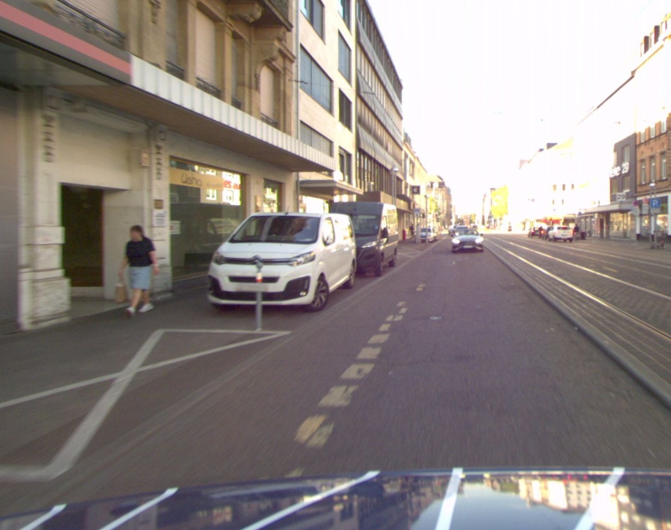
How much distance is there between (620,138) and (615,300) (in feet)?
144

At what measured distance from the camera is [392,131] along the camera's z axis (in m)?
42.5

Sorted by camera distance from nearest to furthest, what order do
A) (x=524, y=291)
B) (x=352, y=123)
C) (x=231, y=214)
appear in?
(x=524, y=291) < (x=231, y=214) < (x=352, y=123)

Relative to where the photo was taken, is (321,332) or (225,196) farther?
(225,196)

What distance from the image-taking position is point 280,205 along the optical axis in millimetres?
18218

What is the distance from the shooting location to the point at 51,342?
8.25 meters

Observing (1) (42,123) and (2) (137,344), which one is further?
(1) (42,123)

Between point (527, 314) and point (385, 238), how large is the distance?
7567 millimetres

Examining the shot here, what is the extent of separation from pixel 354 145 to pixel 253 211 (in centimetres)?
1516

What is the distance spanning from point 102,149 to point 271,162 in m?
6.09

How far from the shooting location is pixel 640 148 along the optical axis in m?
37.7

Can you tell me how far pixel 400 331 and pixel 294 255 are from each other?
2.49m

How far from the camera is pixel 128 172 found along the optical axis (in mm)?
10851

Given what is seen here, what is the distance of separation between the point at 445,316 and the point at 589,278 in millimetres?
6450

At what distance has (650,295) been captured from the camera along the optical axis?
30.2ft

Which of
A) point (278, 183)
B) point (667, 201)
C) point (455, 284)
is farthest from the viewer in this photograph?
point (667, 201)

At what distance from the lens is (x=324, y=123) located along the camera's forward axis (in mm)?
23128

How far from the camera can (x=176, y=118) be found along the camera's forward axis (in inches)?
372

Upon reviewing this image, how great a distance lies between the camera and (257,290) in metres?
7.64

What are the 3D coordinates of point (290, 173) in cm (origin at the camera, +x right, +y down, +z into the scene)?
(-148, -342, 1862)

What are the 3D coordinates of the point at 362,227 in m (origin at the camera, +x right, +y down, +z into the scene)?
(1.06, -1.30, 16.69)

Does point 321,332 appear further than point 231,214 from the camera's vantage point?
No

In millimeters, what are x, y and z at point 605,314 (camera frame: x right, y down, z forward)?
(4663, 897, 7475)
